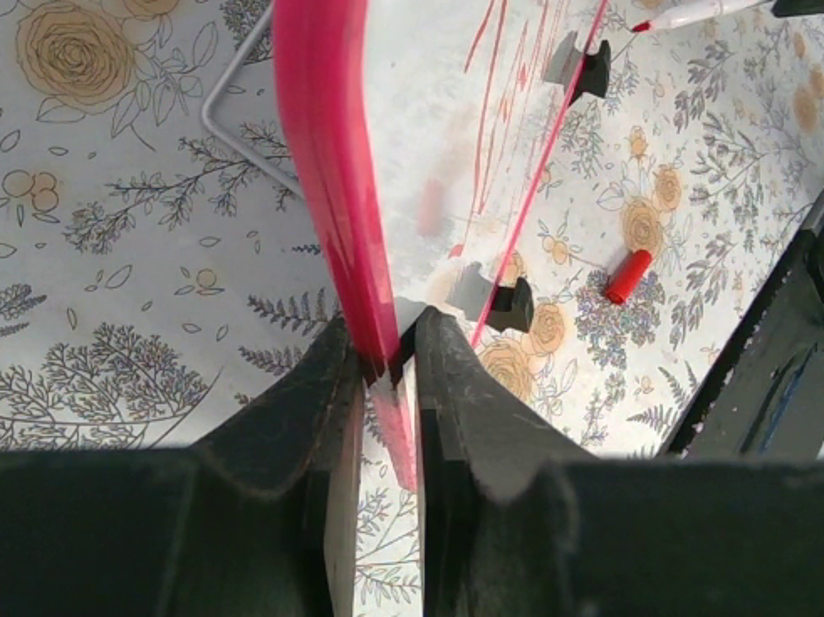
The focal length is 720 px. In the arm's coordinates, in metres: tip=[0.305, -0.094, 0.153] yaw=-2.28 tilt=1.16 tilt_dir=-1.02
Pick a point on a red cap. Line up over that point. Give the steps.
Red cap: at (628, 274)
Going straight down, the gripper lands at: (175, 348)
Offset right in the picture ≈ 0.258 m
Offset up in the picture ≈ 0.049 m
Picture right, in the arm's axes = (cos(yaw), sin(yaw)) = (cos(-2.28), sin(-2.28)) = (-0.651, -0.759)
Picture up, in the arm's axes = (-sin(yaw), cos(yaw)) = (0.759, -0.651)
Move = offset right · picture right + offset up · picture up = 0.258 · (-0.651, -0.759) + 0.049 · (0.759, -0.651) = (-0.131, -0.228) m
Target = tip + move = (0.305, -0.094) + (-0.131, -0.228) = (0.174, -0.322) m
Length of the move = √((-0.131)² + (-0.228)²) = 0.263 m
Lined up before moving (within 0.02 m)? 0.263 ≥ 0.02, so no
